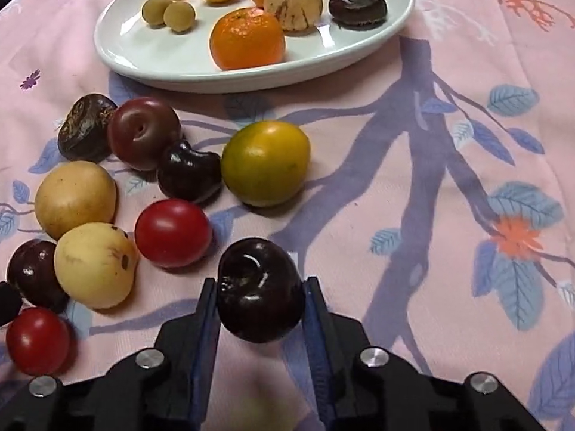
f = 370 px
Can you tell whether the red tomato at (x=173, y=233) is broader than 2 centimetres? yes
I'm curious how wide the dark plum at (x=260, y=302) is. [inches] Around 1.1 inches across.
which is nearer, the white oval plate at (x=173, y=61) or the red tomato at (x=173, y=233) The red tomato is closer.
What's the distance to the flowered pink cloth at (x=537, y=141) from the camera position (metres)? Looks like 0.171 metres.
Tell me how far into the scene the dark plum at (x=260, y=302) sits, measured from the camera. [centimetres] Close to 10.3 centimetres.
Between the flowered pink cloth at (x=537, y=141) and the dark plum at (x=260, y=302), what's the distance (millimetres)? About 187 millimetres, straight-line.
